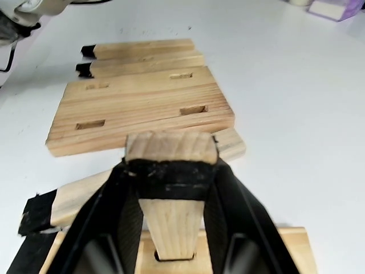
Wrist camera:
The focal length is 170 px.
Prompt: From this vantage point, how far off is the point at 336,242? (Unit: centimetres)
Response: 15.2cm

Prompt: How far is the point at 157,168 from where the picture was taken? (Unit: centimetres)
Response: 6.8cm

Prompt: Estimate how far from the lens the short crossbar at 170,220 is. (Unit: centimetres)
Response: 8.9cm

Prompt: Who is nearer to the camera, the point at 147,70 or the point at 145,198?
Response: the point at 145,198

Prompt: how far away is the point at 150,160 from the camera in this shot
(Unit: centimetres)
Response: 6.7cm

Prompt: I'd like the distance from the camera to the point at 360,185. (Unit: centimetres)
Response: 18.4cm

